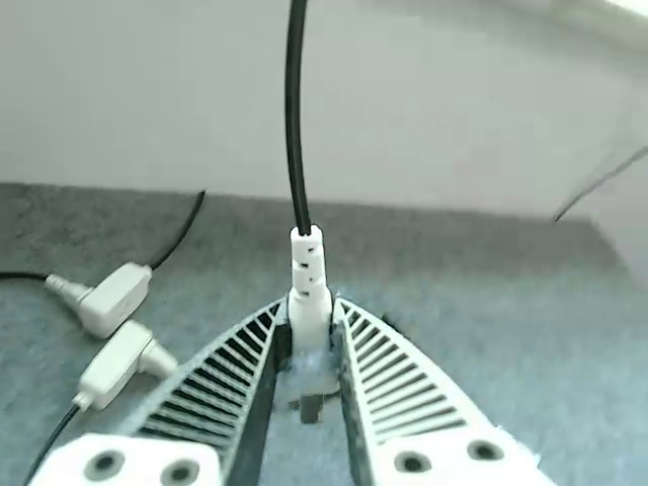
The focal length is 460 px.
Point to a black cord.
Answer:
(297, 122)

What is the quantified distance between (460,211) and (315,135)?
0.243 meters

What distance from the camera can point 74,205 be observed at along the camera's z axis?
1.356ft

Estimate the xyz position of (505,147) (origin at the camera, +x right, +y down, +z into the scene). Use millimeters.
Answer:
(204, -108, 514)

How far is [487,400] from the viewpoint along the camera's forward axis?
1.308 feet

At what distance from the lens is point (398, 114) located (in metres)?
0.447

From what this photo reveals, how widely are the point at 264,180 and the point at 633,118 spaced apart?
0.434 metres

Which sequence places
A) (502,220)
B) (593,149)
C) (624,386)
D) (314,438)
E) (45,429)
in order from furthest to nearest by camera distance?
1. (502,220)
2. (593,149)
3. (624,386)
4. (314,438)
5. (45,429)

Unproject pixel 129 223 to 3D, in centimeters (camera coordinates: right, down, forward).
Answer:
(-17.7, -1.9, 41.7)

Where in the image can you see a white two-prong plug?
(309, 288)

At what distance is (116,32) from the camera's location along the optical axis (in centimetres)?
33.7

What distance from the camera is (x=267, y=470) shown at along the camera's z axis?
11.77 inches

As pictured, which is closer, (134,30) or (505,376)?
(134,30)

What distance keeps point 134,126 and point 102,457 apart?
0.368 metres

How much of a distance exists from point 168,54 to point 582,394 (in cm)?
47.9

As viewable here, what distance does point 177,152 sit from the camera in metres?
0.418

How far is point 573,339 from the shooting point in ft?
1.626

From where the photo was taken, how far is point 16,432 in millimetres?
269

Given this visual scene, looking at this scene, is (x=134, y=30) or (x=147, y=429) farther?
(x=134, y=30)
